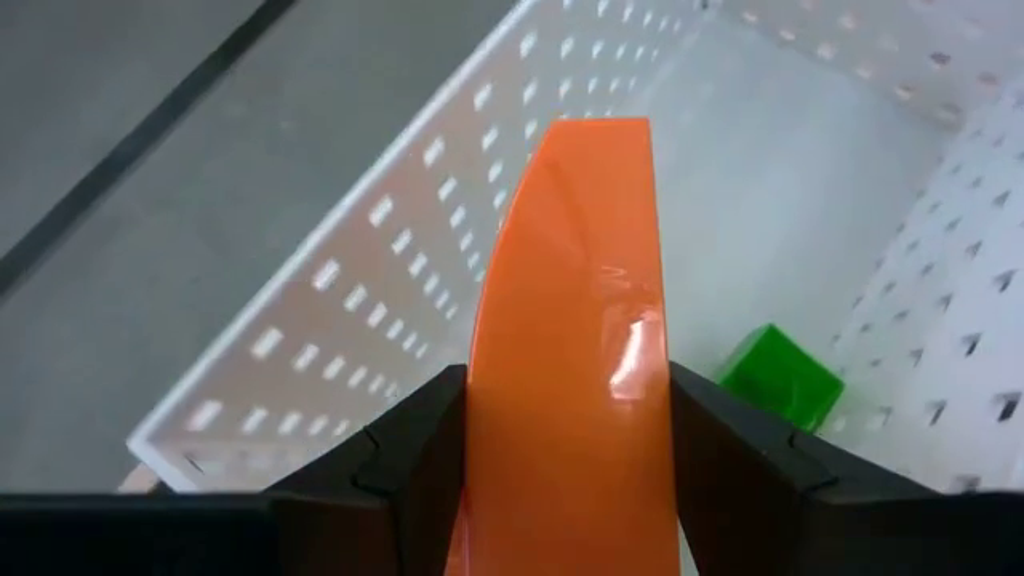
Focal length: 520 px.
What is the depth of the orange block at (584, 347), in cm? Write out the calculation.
True span ≈ 3.5 cm
Endpoints: (472, 347), (666, 347)
Span in the image = 666 - 472 = 194 px
Depth = focal length * true span / span in the image = 520 * 3.5 / 194 = 9.4 cm
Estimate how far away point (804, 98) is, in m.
0.246
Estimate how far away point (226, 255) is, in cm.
119.5
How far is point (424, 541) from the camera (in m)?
0.072
